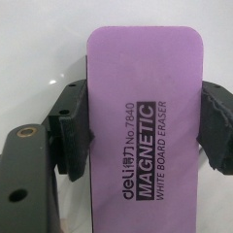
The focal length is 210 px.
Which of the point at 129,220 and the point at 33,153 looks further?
the point at 129,220

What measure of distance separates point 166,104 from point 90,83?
32 mm

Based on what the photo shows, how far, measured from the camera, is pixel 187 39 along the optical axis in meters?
0.082

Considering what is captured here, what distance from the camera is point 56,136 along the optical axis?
0.077 metres

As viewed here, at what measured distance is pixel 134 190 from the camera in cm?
9.5

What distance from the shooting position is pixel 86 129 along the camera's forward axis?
8.7cm

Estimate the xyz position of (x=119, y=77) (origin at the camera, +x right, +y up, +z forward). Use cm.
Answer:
(0.2, 1.6, 8.6)

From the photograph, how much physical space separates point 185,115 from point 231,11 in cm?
23.2

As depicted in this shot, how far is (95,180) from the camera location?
9.6 cm

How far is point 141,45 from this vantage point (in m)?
0.083

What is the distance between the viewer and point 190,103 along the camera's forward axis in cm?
8.7

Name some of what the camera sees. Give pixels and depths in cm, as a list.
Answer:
- purple eraser (145,131): 8.9 cm

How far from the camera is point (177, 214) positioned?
97 millimetres

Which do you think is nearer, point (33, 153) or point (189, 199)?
point (33, 153)

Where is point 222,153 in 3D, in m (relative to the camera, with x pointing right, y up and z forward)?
(0.038, -0.013, 0.072)

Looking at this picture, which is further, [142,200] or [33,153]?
[142,200]

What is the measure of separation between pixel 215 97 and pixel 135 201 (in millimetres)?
57
